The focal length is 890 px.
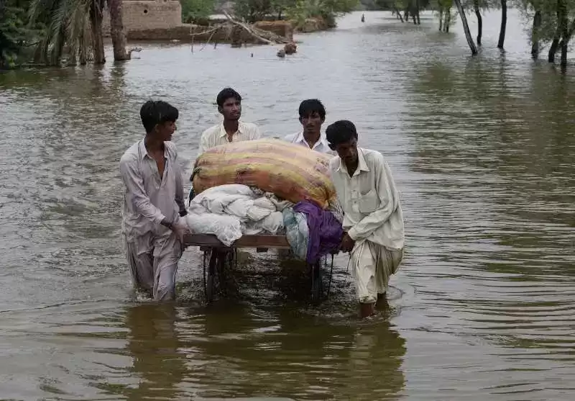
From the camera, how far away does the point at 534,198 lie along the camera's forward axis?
962cm

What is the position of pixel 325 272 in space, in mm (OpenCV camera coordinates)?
(306, 572, 7070)

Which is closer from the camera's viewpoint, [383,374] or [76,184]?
[383,374]

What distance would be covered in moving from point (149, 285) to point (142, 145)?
1.05 meters

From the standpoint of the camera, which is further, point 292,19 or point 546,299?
point 292,19

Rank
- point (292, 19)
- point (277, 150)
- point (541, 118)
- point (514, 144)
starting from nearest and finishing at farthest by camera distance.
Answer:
point (277, 150), point (514, 144), point (541, 118), point (292, 19)

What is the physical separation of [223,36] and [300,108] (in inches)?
1692

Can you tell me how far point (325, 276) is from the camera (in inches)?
273

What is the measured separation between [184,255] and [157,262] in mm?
1857

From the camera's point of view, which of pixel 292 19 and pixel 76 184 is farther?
pixel 292 19

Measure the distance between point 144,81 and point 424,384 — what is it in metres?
21.9

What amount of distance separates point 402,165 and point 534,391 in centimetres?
715

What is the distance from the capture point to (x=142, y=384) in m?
4.89

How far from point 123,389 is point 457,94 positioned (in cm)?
1702

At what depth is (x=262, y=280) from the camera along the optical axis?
694 cm

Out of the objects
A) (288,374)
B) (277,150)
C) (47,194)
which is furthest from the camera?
(47,194)

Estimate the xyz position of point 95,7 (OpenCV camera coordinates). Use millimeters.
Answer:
(-6664, -6701, 30906)

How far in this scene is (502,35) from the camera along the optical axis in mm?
39250

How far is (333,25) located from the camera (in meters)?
70.9

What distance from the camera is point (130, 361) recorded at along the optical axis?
5242 mm

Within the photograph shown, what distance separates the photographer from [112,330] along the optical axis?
19.1 feet

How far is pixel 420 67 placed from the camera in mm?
29828

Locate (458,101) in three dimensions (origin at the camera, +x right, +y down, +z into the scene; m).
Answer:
(3.72, -2.14, 19.28)
